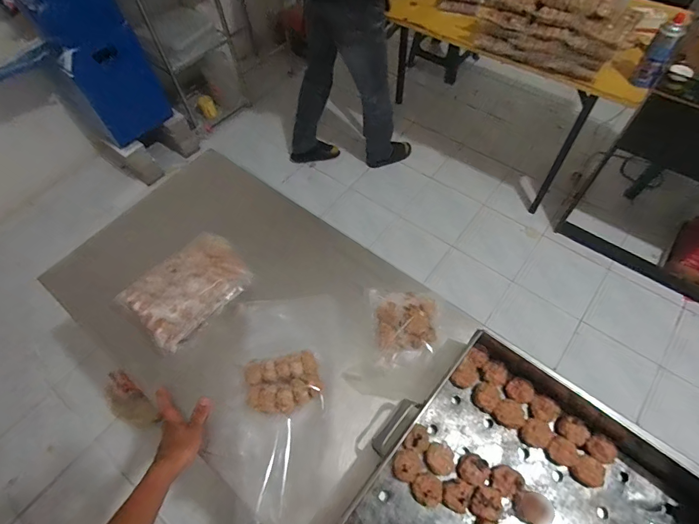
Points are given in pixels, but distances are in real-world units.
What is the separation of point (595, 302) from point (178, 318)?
1.611 metres

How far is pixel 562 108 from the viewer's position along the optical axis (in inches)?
84.18

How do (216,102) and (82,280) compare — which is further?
(216,102)

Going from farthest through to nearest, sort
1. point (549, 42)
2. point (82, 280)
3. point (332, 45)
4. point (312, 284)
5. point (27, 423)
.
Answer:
point (332, 45) > point (27, 423) > point (549, 42) > point (82, 280) > point (312, 284)

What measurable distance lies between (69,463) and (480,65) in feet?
9.194

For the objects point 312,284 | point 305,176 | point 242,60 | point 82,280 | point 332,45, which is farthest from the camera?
point 242,60

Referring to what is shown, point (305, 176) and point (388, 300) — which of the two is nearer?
point (388, 300)

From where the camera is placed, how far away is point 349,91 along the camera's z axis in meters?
1.879

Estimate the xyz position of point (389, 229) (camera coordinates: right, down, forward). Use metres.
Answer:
(0.228, -0.186, 2.224)

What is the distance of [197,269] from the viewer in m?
0.740

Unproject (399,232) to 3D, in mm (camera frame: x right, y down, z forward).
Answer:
(283, -170, 2208)

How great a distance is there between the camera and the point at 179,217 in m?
1.092

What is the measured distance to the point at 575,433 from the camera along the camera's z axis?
24.00 inches

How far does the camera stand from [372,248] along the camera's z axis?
7.369 feet

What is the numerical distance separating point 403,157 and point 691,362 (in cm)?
151.1

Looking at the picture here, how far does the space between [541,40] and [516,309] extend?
3.322ft

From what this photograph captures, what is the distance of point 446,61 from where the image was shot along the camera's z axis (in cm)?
243.7

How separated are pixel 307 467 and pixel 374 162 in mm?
1699

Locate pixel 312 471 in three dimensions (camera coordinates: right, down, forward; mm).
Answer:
(-59, 335, 620)

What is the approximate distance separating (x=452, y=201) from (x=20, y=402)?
80.74 inches

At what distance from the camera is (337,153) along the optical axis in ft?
6.852

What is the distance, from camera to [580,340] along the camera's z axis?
60.83 inches

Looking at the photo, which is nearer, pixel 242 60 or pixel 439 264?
pixel 439 264
